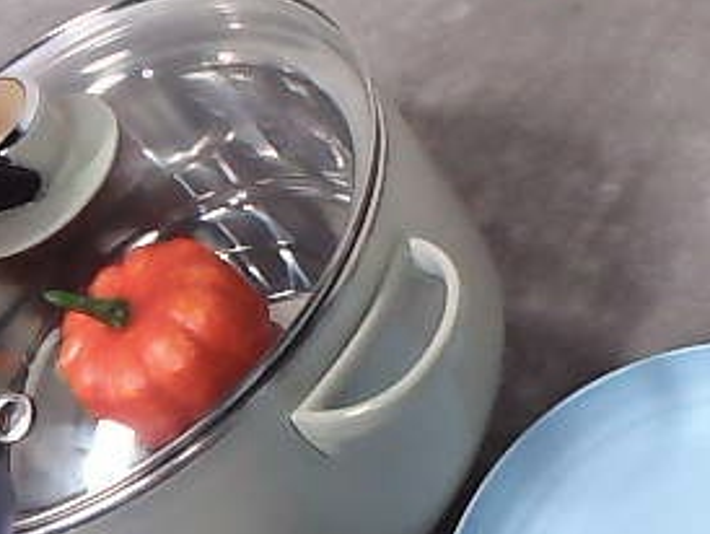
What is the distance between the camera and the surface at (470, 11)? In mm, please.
630 mm.
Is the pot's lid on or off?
On the pot
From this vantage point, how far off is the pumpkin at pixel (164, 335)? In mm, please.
427 mm.
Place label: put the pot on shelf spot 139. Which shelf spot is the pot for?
Shelf spot 139
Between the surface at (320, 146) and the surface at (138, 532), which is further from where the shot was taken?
The surface at (320, 146).
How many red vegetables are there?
There is one red vegetable.
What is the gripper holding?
The gripper isn't clearly visible, and nothing can be seen held in it.
